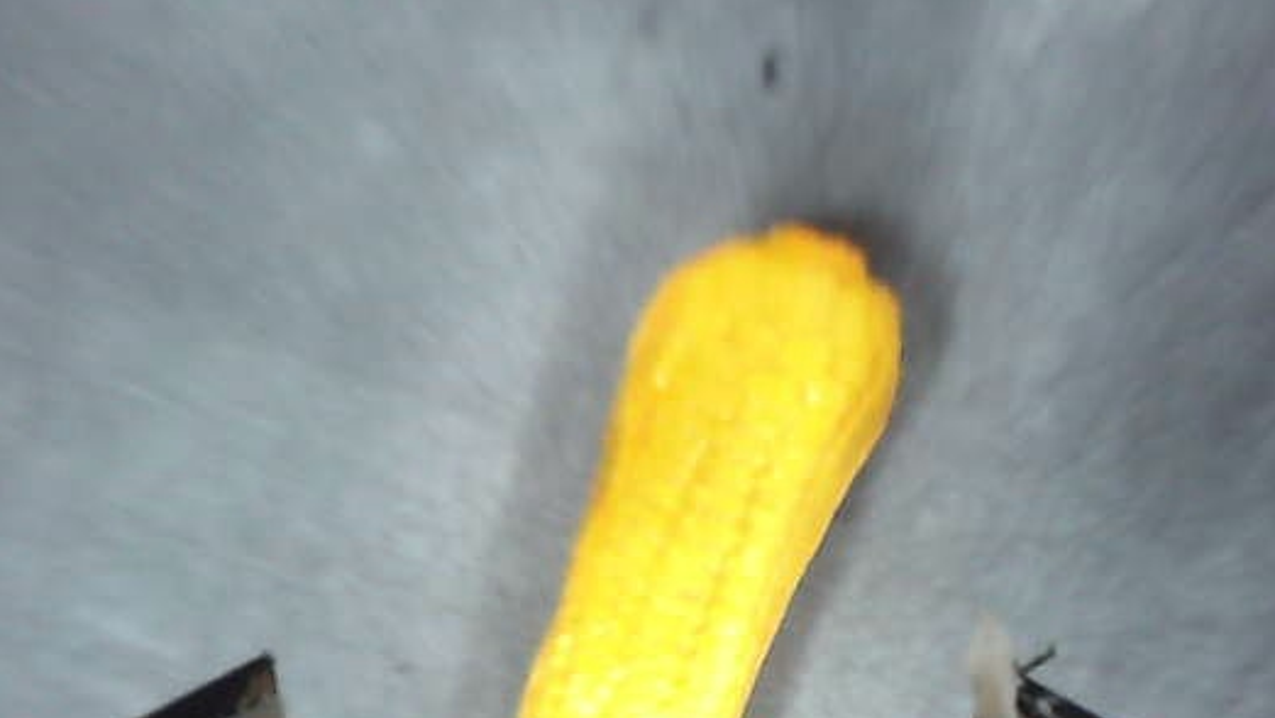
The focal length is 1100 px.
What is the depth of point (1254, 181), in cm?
17.9
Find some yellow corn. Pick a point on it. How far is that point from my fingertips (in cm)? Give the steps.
Where the fingertips would meet: pixel (636, 687), depth ≈ 13.4 cm
Yellow corn: pixel (755, 394), depth ≈ 16.0 cm
Ahead = object depth − fingertip depth = 16.0 − 13.4 = 2.6 cm
Right of the fingertips ≈ 1.7 cm
Down from the fingertips ≈ -3.8 cm
Total distance = √(ahead² + right² + down²) = √(2.6² + 1.7² + (-3.8)²) = 4.9 cm
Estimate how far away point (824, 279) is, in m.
0.16
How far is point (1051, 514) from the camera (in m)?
0.19
